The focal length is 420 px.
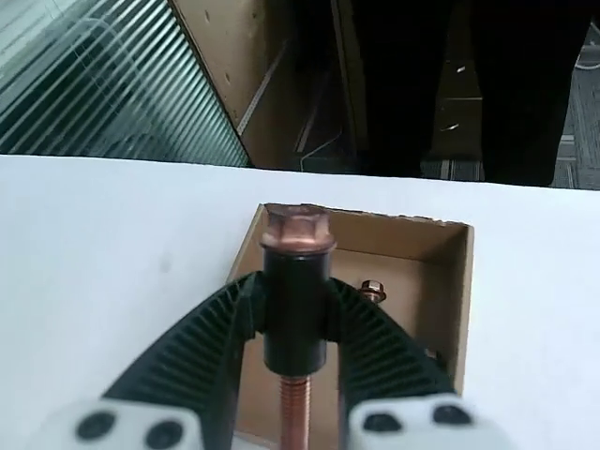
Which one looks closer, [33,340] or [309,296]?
[309,296]

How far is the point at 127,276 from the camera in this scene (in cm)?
37.4

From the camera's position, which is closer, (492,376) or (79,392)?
(492,376)

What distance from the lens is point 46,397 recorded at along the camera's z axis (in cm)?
31.8

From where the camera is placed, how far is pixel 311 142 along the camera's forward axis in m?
1.503

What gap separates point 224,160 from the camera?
118.8 centimetres

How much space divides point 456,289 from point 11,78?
2.588 feet

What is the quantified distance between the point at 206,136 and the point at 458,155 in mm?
716

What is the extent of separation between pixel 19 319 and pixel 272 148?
108.2 cm

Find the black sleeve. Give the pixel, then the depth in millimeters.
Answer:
(294,352), 131 millimeters

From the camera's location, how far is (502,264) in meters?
0.306

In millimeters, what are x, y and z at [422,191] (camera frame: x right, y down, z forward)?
(97, -28, 360)

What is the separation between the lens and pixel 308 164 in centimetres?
144.0

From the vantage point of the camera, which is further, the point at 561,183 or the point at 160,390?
the point at 561,183

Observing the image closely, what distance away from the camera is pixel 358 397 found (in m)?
0.085

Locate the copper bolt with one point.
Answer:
(296, 231)

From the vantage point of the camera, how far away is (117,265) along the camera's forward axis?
1.256ft

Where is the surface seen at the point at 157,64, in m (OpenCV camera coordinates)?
(-0.338, -0.360, 0.950)

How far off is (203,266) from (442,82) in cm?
91.2

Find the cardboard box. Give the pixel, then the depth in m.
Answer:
(412, 249), 0.315 m
